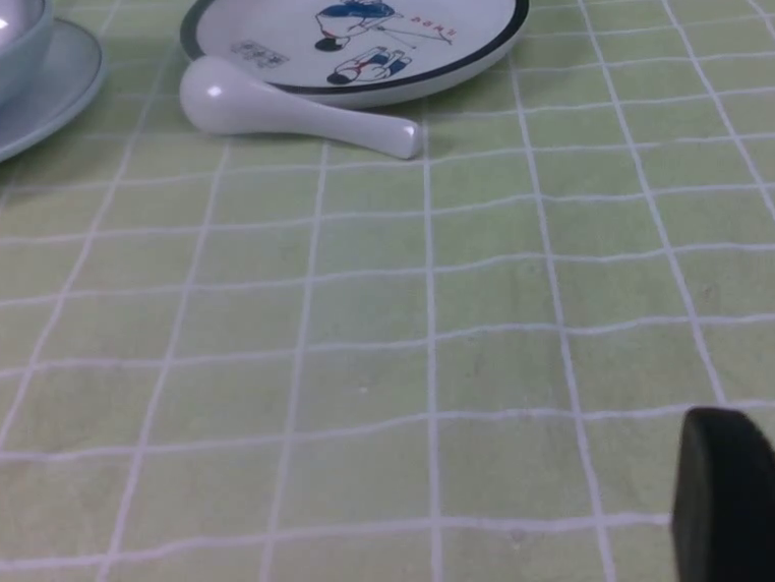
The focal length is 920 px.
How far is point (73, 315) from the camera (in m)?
0.359
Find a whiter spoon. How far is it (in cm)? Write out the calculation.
Position in the image: (233, 105)
Opposite edges: (180, 84), (405, 159)
Apparent size = √((405 − 180)² + (159 − 84)²) = 237 px
Actual size ≈ 12.0 cm
Distance from the camera = focal length × actual size ÷ apparent size = 920 × 12.0 ÷ 237 = 46.6 cm
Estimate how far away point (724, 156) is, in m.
0.420
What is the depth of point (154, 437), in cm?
30.8
